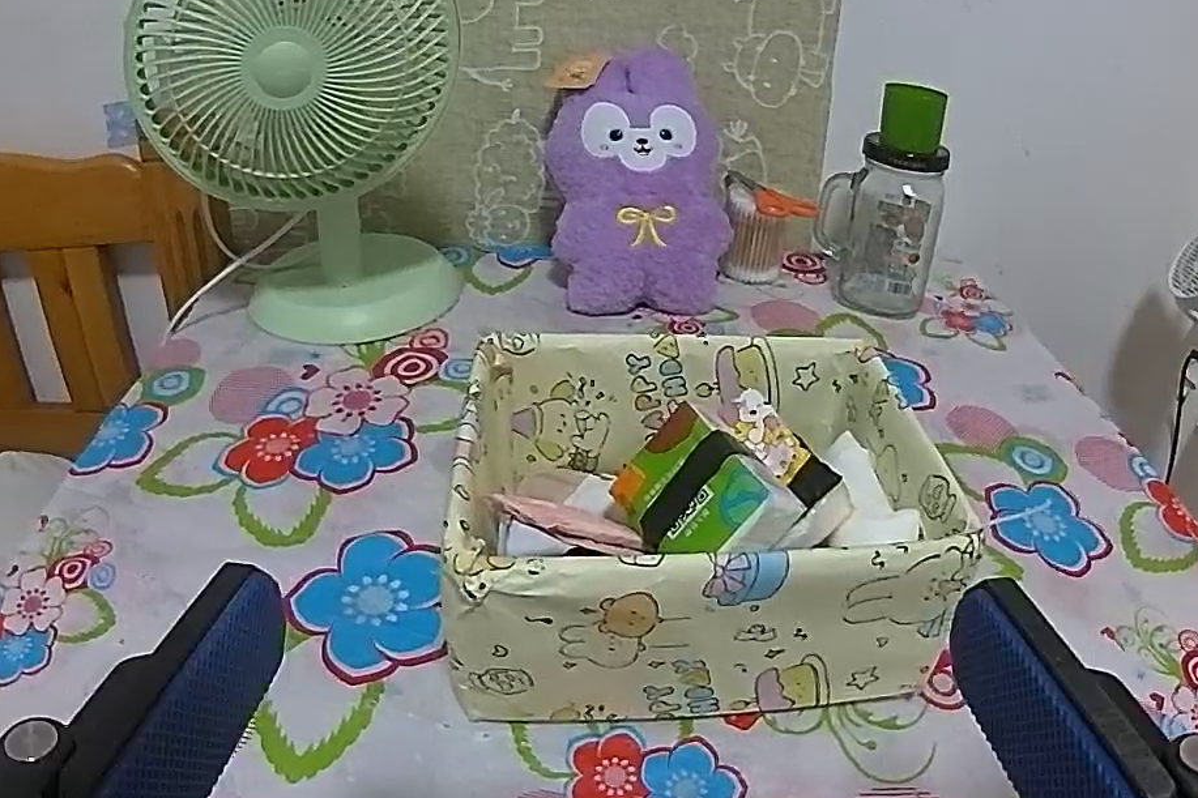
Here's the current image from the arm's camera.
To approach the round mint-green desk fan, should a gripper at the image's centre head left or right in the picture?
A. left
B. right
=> A. left
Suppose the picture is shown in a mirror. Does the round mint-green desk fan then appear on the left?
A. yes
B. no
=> B. no
